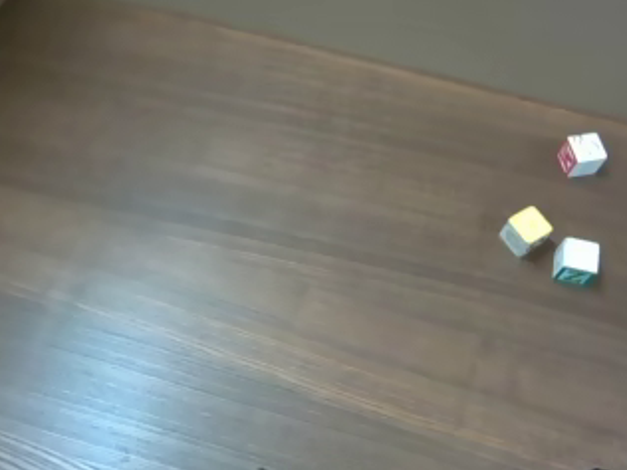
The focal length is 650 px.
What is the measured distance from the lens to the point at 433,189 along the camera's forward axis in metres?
0.662

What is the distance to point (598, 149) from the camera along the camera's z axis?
649mm

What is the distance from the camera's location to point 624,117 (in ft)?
2.308

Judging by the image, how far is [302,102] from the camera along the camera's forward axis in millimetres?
713

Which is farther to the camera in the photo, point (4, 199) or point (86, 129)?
point (86, 129)

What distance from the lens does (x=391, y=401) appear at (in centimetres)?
55.7

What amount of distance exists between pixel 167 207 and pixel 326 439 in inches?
10.96

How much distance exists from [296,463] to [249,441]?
44 mm

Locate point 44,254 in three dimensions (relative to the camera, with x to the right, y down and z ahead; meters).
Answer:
(-0.266, 0.019, 0.618)

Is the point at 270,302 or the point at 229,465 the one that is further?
the point at 270,302

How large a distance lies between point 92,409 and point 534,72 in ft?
1.786

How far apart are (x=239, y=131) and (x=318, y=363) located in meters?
0.269

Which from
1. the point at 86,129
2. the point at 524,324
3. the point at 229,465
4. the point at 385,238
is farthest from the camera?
the point at 86,129

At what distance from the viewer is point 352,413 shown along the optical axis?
55.2 cm

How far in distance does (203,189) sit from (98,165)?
0.118 m

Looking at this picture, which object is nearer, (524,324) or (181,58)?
(524,324)

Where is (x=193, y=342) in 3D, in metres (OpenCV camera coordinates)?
(-0.110, 0.098, 0.578)

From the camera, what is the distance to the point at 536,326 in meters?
0.594

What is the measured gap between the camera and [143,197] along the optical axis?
2.140 feet

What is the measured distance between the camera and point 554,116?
0.709 m

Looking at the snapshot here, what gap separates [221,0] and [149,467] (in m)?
0.502

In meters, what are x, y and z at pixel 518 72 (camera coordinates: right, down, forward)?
(0.210, -0.166, 0.691)

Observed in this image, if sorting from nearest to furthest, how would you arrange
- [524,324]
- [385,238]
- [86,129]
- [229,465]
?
[229,465] → [524,324] → [385,238] → [86,129]
